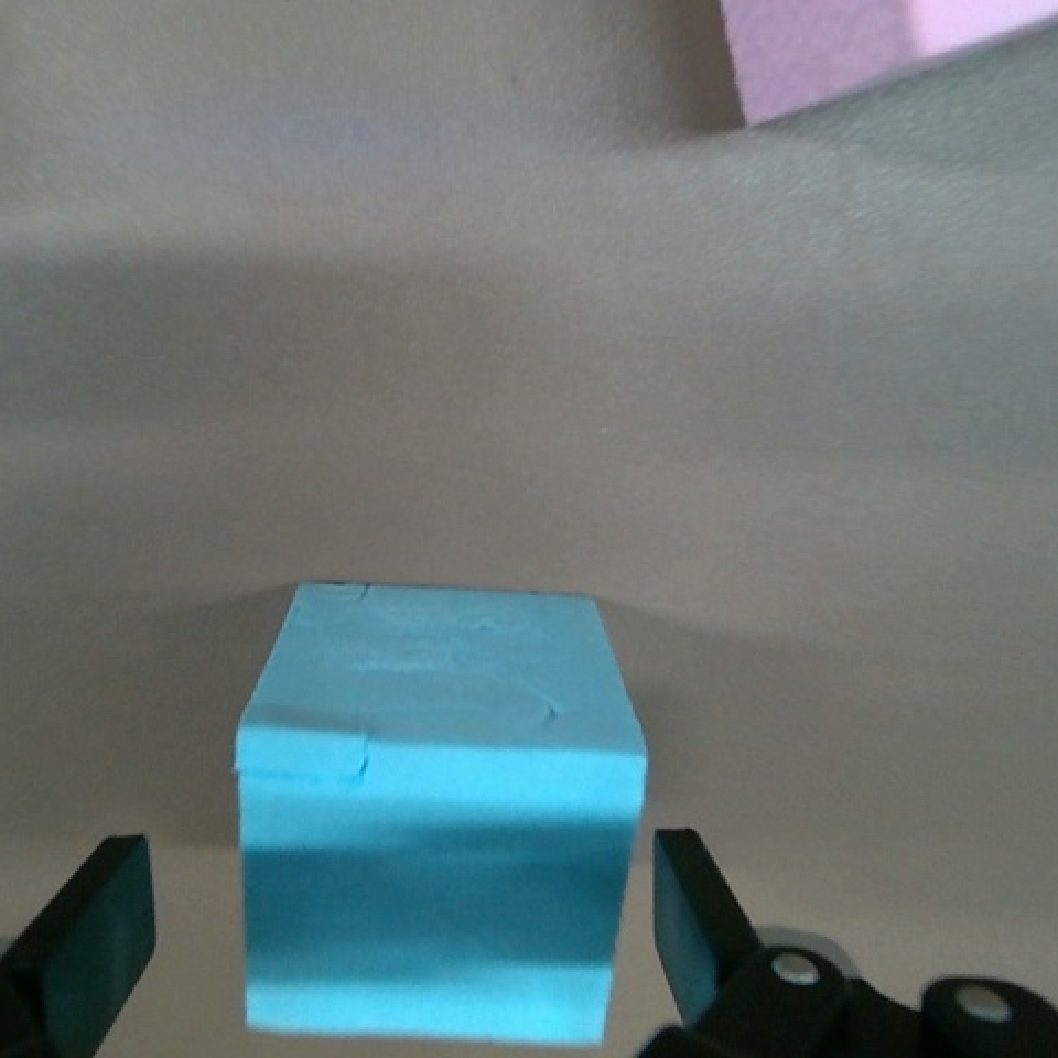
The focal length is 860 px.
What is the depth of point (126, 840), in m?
0.144
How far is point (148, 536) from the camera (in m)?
0.176
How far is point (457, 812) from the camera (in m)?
0.126
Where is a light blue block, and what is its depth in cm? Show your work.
Location: (444, 754)
Edges: (240, 804), (634, 822)
Apparent span = sqrt((634 - 240)^2 + (822 - 804)^2) = 394 px
Actual span: about 5.8 cm
Depth = focal length * actual span / apparent span = 860 * 5.8 / 394 = 12.7 cm
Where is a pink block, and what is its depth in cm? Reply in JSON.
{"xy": [805, 54], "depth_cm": 11.7}
